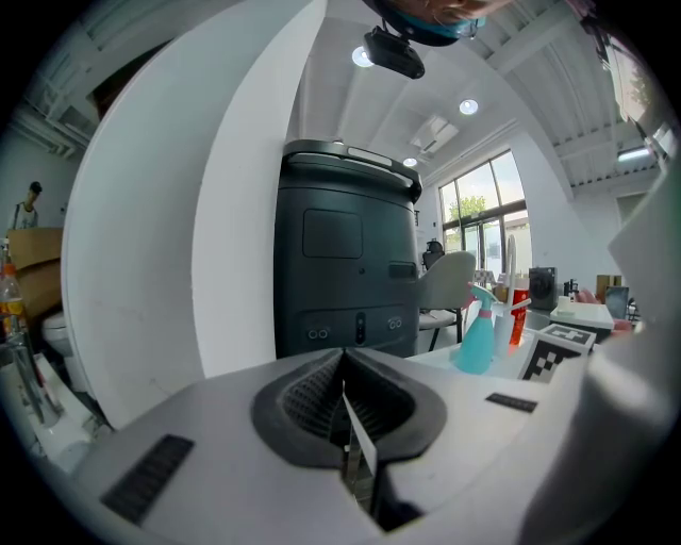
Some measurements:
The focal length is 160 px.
**How far is the point at 322,252 from me, looking through this camera in inches? Digits only.**
15.0

**What's the depth of the point at 378,342 in this frame in inches? Digits only.**
16.8

**From the point at 366,146, how far is the point at 480,348 in inches? Digits only.**
243.9

**the point at 344,134 further from lens than the point at 398,374
(Y/N)**
Y

**Could you tell me how far apart the point at 322,252 and the point at 378,342 really are in inches? Digits only.**
11.5

**The point at 366,146 closer than 80 inches to the lens? (Y/N)**
N

**From the camera, how far is the point at 480,348 in inches? Digits only.**
10.3

**Using depth, how far is the point at 344,134 from the point at 398,374 in inches? Digits only.**
237.6

